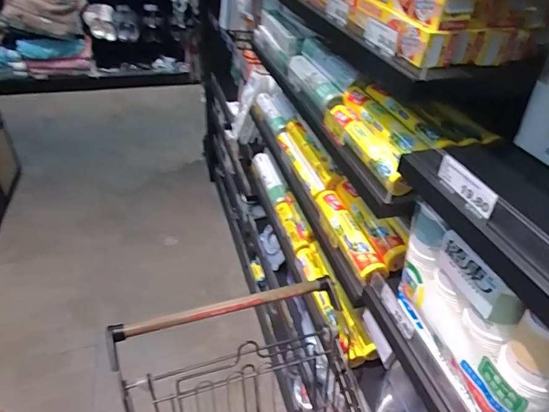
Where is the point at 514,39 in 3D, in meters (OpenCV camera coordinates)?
(0.331, -0.230, 0.564)

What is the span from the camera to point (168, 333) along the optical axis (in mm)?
1731

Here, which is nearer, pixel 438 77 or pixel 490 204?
pixel 490 204

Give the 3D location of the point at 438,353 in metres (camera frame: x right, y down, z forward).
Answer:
(0.253, 0.227, 0.628)

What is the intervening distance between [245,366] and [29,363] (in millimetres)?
1214

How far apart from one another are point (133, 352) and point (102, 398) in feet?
0.655

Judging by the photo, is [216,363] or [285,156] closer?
[216,363]

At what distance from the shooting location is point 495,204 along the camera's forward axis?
1.438 ft

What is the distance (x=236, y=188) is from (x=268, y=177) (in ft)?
2.257

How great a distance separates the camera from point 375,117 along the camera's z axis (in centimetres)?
71.5

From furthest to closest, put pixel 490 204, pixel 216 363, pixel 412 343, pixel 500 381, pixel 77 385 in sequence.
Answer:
pixel 77 385
pixel 216 363
pixel 412 343
pixel 500 381
pixel 490 204

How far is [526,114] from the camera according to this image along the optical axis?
590 millimetres

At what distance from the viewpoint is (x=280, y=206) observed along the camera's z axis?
1288 millimetres

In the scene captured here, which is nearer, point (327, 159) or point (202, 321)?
point (327, 159)

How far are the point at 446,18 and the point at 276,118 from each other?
2.531ft

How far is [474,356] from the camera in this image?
540mm

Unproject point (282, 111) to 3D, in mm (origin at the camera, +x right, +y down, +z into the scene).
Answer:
(25, -311, 1344)

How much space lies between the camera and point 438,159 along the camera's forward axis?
0.520 m

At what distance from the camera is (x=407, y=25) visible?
57.4cm

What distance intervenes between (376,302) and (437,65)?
0.398 m

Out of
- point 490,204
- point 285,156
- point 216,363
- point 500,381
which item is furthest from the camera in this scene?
point 285,156

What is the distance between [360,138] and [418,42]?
222 millimetres

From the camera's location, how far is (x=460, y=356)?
0.558 metres
